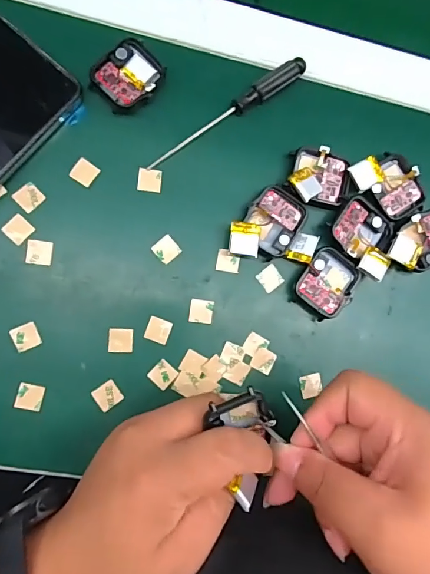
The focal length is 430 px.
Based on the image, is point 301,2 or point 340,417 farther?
point 301,2

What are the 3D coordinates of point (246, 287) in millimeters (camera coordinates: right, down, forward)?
(22, 0, 298)

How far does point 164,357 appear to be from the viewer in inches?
11.24

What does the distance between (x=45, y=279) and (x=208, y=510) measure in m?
0.170

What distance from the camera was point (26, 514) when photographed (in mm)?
236

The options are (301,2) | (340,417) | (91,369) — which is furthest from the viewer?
(301,2)

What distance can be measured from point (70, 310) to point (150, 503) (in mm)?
134

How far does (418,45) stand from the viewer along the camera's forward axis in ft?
2.516

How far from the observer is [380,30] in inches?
31.60

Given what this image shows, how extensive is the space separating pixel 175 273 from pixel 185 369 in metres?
0.065

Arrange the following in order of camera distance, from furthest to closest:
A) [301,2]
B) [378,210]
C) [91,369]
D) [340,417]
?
[301,2] → [378,210] → [91,369] → [340,417]

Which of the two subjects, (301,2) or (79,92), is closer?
(79,92)

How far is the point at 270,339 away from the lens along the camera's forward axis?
0.978 feet

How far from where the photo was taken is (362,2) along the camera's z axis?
795mm

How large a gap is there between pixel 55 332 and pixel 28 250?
0.055 meters

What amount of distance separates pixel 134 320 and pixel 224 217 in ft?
0.306

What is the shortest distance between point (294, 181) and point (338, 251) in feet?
0.187

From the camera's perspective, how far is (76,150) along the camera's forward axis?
11.15 inches

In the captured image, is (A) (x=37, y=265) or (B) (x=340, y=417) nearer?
(B) (x=340, y=417)

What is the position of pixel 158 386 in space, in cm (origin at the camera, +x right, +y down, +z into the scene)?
(-3.7, 6.6, 28.3)

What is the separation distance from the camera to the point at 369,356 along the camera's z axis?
1.004 feet

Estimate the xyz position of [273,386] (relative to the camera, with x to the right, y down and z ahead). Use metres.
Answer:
(0.040, 0.069, 0.295)

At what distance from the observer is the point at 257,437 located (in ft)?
0.707
